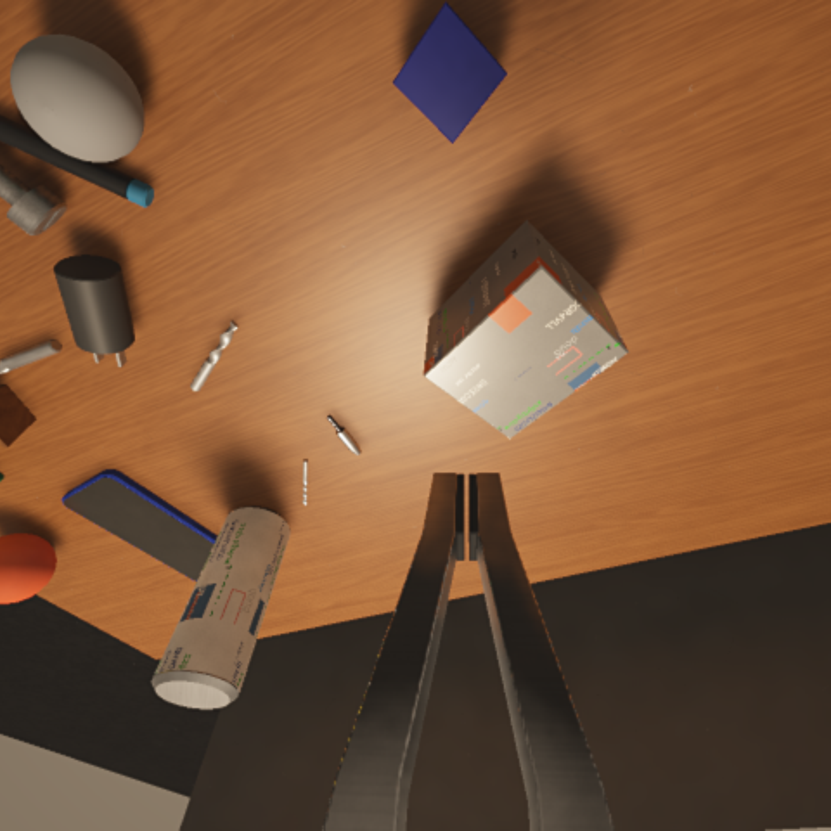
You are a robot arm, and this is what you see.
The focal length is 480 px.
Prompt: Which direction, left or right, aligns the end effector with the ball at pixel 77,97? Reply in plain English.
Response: The ball at pixel 77,97 is positioned to the gripper's left.

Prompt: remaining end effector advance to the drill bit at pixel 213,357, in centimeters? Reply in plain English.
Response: Along where the gripper points, the separation between its tips and the drill bit at pixel 213,357 is 14.2 cm.

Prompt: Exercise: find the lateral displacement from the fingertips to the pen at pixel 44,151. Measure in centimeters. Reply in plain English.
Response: Centering the tool tip on the pen at pixel 44,151 calls for a sideways translation of 19.1 cm to the left.

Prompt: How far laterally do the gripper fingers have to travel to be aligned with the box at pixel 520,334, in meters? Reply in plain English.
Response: The side offset from the fingertips to the box at pixel 520,334 works out to 0.025 m to the right.

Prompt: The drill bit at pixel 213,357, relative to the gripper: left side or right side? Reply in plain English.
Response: Relative to my fingers, the drill bit at pixel 213,357 is on my left.

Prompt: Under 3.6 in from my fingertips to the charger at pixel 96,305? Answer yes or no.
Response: No

